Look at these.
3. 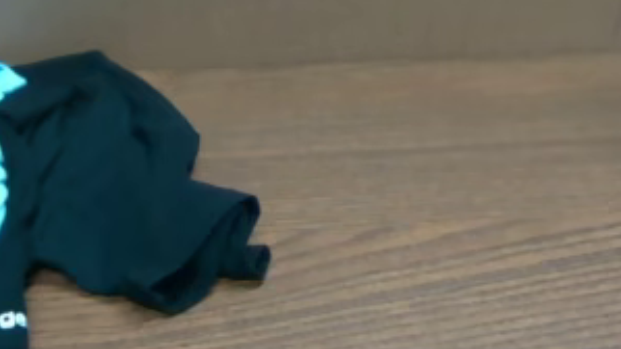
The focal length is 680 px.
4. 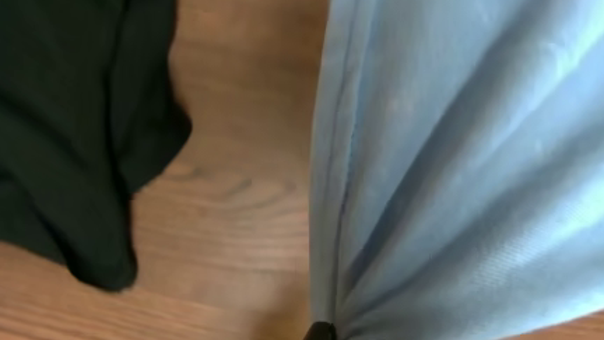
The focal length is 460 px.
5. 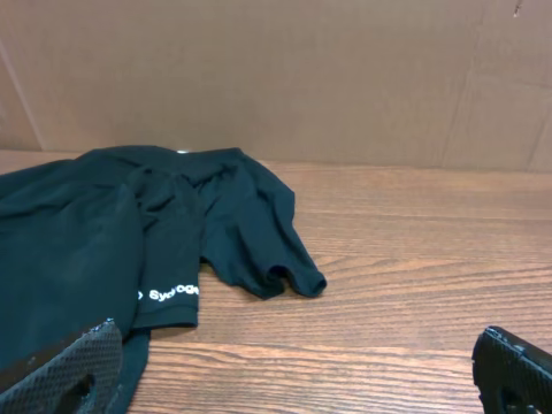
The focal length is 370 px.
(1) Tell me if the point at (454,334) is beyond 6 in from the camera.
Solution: yes
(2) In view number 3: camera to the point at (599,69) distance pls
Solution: 24.2 in
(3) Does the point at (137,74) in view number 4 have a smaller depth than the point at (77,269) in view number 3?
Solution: yes
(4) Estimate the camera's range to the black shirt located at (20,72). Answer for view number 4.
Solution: 12.1 in
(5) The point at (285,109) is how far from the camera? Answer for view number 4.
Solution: 12.6 in
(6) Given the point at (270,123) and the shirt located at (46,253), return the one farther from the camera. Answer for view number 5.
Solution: the point at (270,123)
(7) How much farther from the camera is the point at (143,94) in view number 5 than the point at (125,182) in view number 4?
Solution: 9.3 in
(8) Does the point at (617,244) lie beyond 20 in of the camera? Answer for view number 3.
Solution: no
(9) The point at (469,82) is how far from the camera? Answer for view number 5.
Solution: 20.8 in
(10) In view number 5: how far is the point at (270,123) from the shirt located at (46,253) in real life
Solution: 13.9 in
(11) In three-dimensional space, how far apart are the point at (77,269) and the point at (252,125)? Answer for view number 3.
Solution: 8.0 in
